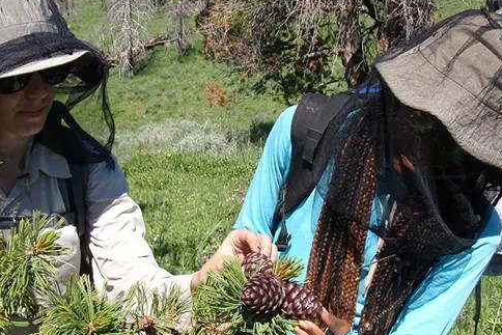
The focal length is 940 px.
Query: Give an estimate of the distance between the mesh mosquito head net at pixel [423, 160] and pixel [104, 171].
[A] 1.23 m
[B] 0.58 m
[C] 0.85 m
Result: B
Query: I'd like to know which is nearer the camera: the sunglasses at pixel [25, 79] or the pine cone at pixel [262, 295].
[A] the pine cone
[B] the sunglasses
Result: A
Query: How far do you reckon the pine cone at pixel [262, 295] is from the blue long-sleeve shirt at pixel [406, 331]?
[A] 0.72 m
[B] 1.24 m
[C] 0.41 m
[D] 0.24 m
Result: C
